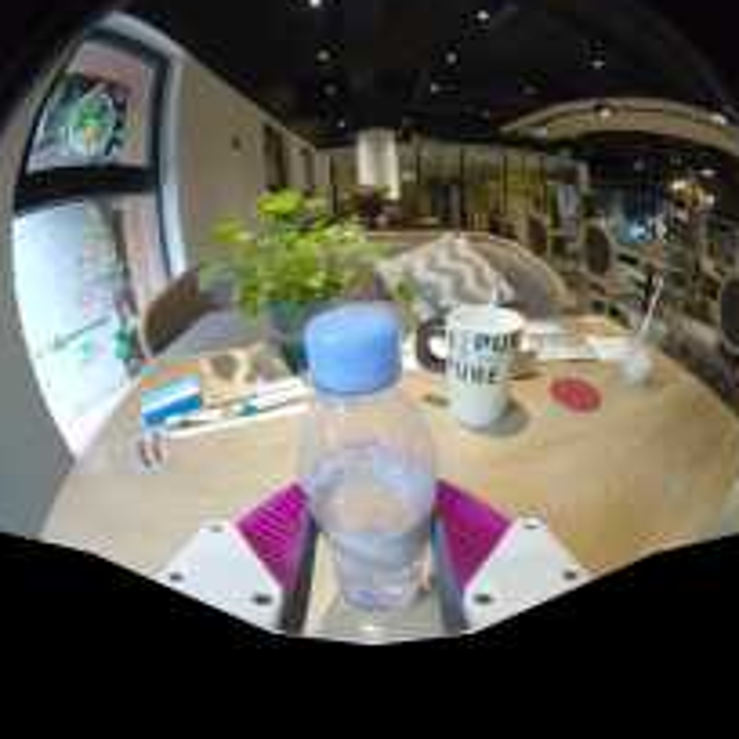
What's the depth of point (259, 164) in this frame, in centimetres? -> 271.7
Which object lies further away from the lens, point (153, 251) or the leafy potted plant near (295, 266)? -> point (153, 251)
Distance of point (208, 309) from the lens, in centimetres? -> 153.7
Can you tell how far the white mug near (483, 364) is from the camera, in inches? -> 12.9
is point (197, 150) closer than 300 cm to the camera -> yes
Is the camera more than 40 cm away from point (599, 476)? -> no
